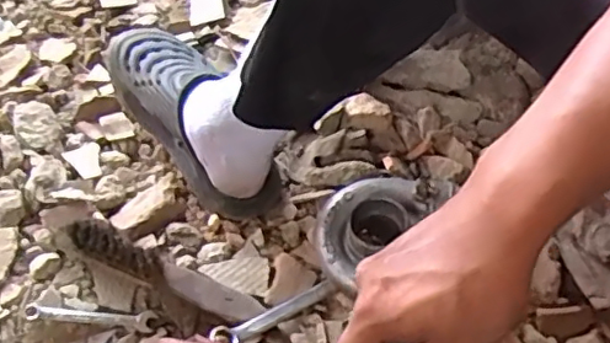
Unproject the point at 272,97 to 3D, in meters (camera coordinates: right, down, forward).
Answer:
(-0.029, -0.065, 0.623)

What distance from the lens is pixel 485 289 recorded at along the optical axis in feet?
1.14

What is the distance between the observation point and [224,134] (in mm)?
697

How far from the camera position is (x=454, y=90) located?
2.837 ft

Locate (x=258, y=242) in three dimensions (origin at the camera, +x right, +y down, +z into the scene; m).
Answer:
(-0.049, 0.075, 0.754)

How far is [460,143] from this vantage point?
2.744 feet

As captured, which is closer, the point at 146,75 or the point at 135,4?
the point at 146,75

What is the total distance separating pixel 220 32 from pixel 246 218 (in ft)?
0.90

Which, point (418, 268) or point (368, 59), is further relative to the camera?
point (368, 59)

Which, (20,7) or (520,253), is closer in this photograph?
(520,253)

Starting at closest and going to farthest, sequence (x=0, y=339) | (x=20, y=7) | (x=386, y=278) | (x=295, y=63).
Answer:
(x=386, y=278) → (x=295, y=63) → (x=0, y=339) → (x=20, y=7)

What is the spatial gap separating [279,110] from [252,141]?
0.07m

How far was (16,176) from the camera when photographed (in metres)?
0.77

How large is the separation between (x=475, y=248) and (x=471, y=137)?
512 mm

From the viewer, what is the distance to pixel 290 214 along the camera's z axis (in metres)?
0.78

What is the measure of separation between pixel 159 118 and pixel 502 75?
0.42m

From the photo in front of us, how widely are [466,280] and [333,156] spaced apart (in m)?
0.47

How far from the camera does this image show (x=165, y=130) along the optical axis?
77.1cm

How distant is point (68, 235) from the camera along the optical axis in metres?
0.70

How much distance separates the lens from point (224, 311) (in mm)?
686

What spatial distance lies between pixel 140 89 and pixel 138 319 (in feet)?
0.82

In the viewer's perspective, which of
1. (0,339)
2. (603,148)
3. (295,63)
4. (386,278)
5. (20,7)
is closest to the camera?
(603,148)

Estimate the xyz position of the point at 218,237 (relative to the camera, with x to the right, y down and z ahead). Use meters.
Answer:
(-0.092, 0.071, 0.758)
